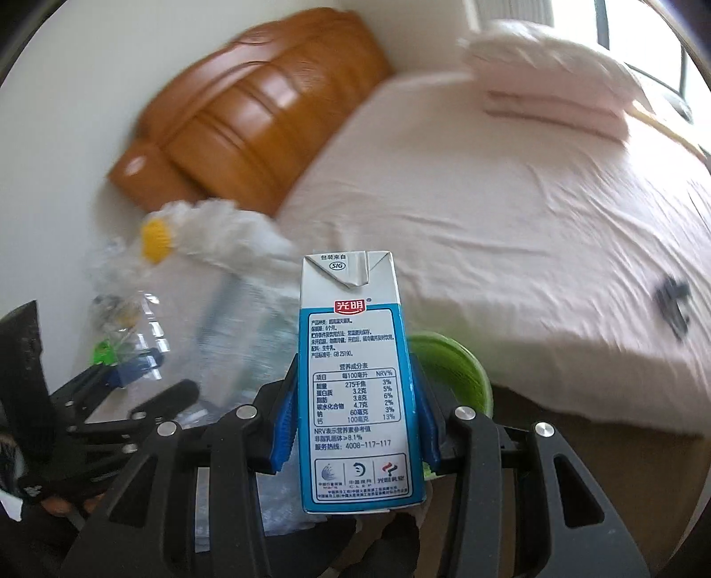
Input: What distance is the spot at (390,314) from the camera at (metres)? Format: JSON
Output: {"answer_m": 0.107}
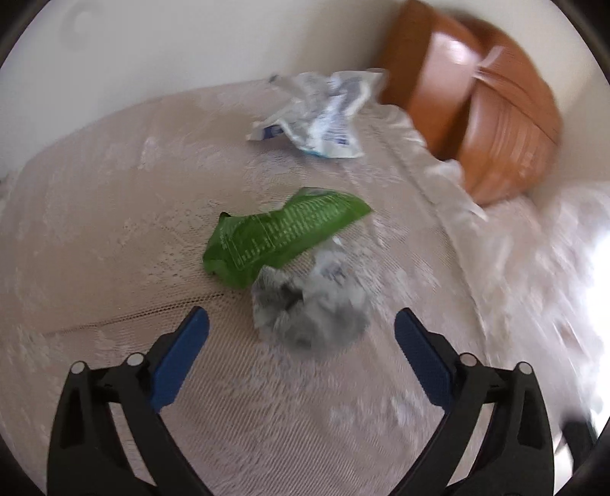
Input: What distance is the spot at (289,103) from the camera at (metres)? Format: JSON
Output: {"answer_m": 0.171}
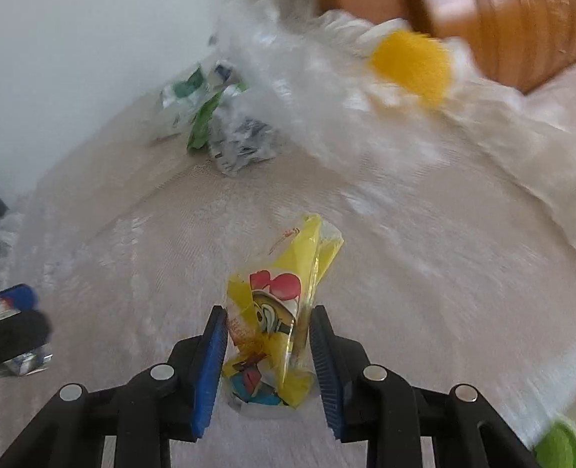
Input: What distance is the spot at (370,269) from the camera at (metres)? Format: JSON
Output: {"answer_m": 0.180}
